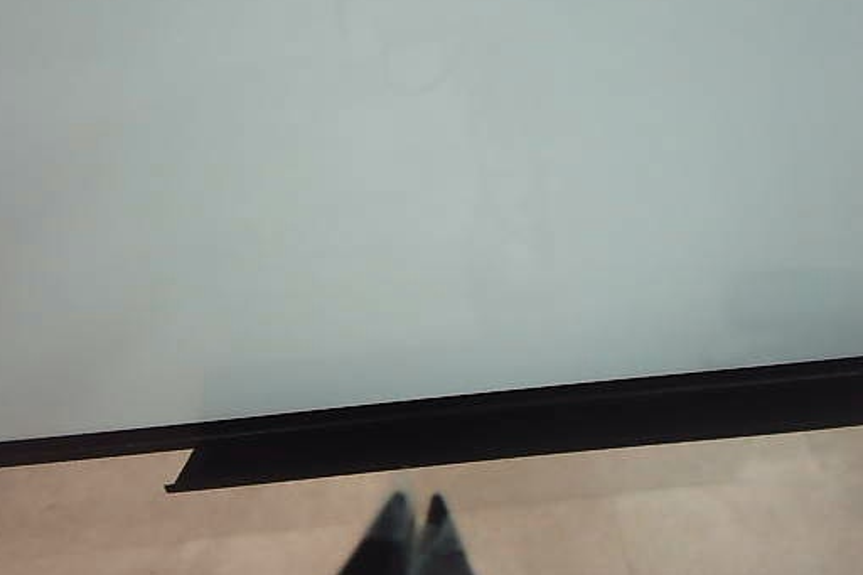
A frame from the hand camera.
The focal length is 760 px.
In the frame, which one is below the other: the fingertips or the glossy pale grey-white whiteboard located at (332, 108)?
the fingertips
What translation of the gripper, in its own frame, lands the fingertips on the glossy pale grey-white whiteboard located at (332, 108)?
left 0.063m, down 0.044m and forward 0.260m
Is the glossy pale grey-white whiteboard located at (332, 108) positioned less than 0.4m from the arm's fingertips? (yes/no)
yes
